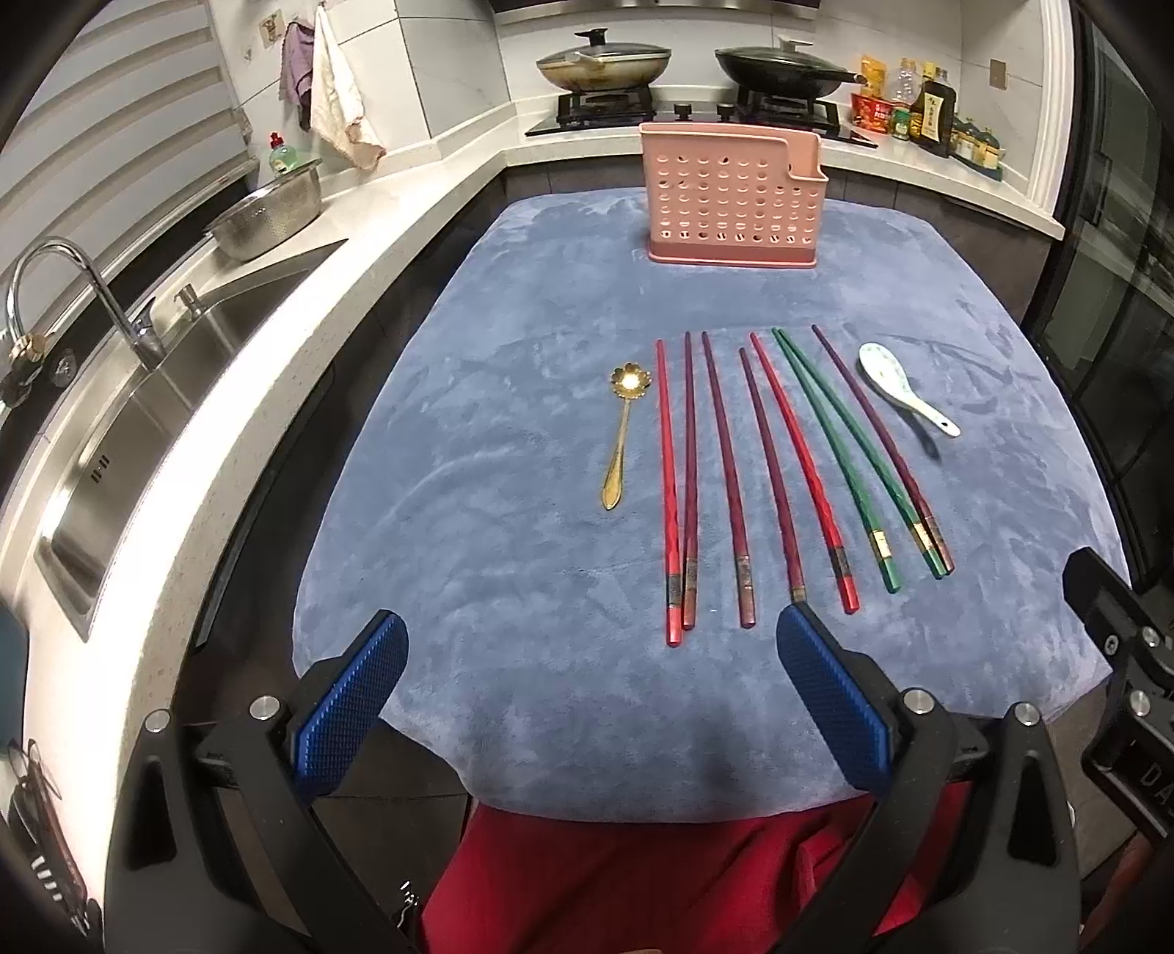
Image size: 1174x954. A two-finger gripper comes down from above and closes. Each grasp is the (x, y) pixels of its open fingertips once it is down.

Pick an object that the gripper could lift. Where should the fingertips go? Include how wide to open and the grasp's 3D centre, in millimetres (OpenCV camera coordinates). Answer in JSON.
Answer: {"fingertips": [[858, 392], [914, 375]], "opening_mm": 69, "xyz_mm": [240, -75, 299]}

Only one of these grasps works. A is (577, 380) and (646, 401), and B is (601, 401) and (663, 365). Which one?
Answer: B

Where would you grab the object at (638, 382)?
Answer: [[614, 409], [643, 357]]

